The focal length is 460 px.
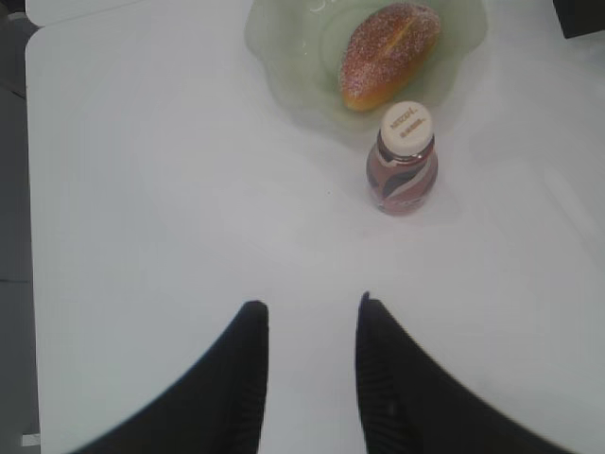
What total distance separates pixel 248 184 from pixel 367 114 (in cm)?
13.7

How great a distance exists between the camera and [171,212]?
48.3 cm

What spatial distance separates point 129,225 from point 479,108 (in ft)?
1.22

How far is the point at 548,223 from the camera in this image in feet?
1.37

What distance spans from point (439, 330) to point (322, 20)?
1.083ft

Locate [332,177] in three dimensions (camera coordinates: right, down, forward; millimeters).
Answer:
(29, -33, 459)

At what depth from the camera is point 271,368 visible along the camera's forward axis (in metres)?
0.43

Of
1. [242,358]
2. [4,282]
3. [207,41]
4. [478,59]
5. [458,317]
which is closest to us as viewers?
[242,358]

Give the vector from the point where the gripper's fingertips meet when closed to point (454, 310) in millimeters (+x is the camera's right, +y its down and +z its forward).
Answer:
(132, 57, 296)

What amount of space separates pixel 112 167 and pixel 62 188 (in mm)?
61

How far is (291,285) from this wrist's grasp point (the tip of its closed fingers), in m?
0.33

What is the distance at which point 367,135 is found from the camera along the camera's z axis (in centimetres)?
46.0

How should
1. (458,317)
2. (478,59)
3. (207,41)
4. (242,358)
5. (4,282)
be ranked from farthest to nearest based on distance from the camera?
(4,282), (207,41), (478,59), (458,317), (242,358)

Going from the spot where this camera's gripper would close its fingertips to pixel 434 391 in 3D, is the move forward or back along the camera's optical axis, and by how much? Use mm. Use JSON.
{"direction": "back", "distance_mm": 42}

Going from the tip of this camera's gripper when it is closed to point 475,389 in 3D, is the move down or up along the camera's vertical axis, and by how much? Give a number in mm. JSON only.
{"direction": "down", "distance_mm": 121}

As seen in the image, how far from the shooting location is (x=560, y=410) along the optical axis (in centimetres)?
38.8

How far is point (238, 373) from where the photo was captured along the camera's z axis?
3.28 inches

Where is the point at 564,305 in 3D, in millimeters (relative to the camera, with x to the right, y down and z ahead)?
(224, 81, 402)

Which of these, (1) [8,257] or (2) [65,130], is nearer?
(2) [65,130]

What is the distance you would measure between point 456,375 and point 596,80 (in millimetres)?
298

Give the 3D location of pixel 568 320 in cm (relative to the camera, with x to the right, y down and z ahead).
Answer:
(22.6, 9.3, 39.9)

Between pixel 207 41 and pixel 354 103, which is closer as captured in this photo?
pixel 354 103

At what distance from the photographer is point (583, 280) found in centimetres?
40.3

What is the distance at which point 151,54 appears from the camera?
521mm

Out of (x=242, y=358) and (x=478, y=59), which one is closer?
(x=242, y=358)

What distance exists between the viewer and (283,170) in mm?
469

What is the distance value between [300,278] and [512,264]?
19.2 cm
